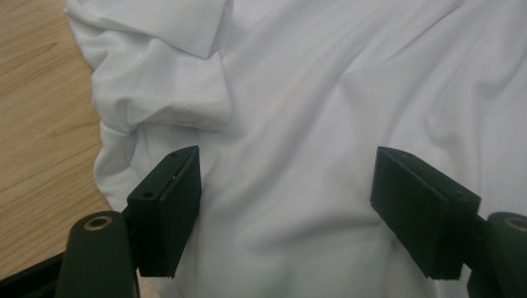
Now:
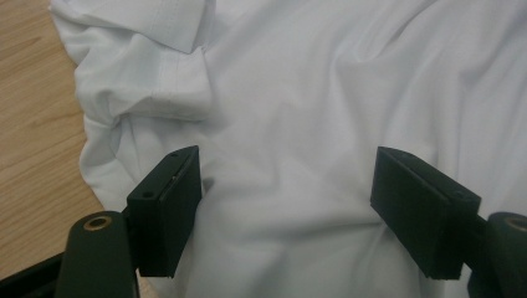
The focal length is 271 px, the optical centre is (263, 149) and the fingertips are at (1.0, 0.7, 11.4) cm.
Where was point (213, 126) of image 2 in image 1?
[230, 135]
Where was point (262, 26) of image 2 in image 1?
[282, 32]
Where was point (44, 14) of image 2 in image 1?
[59, 18]
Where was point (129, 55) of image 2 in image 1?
[147, 60]
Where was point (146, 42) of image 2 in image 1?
[163, 47]
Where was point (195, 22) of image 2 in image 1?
[215, 28]
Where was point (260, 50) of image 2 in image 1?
[281, 57]
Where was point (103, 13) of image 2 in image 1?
[120, 16]
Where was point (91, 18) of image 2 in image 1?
[108, 21]
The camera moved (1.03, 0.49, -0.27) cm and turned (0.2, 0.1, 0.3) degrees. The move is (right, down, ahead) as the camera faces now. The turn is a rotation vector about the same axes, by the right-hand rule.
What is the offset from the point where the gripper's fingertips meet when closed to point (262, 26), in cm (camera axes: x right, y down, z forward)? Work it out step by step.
Match in image 1: (282, 32)
Lens distortion: small
Without the rotation = (282, 32) rotated by (-0.2, -0.1, -0.3) degrees = (281, 33)
Disparity in x = 281 - 262 = 19 px
Pixels from centre = 281 - 263 = 18 px
Depth = (focal length · move right - pixels from centre · move ahead) / disparity = (271 · 1.03 - 18 · (-0.27)) / 19 = (279.13 - (-4.86)) / 19 = 283.99 / 19 = 14.9 cm
Right of the camera = (x - centre x) · depth / focal length = (262 - 263) · 14.9 / 271 = -0.1 cm
Down from the camera = (y - centre y) · depth / focal length = (26 - 149) · 14.9 / 271 = -6.8 cm
Offset = (right, down, depth) - fingertips = (-0.1, -6.8, 14.9) - (1.0, 0.7, 11.4) = (-1.1, -7.5, 3.5) cm
Would closing now pinch that exact spot? no
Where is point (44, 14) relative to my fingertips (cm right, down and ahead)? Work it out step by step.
Match in image 1: (59, 18)
Lens distortion: small
Without the rotation = (59, 18) rotated by (-0.2, -0.1, -0.3) degrees = (58, 20)
Disparity in x = 58 - 44 = 14 px
Pixels from centre = 58 - 263 = -205 px
Depth = (focal length · move right - pixels from centre · move ahead) / disparity = (271 · 1.03 - (-205) · (-0.27)) / 14 = (279.13 - 55.35) / 14 = 223.78 / 14 = 16.0 cm
Right of the camera ≈ -13.1 cm
Down from the camera ≈ -8.1 cm
Offset = (right, down, depth) - fingertips = (-13.1, -8.1, 16.0) - (1.0, 0.7, 11.4) = (-14.1, -8.8, 4.6) cm
Would closing now pinch that exact spot? no
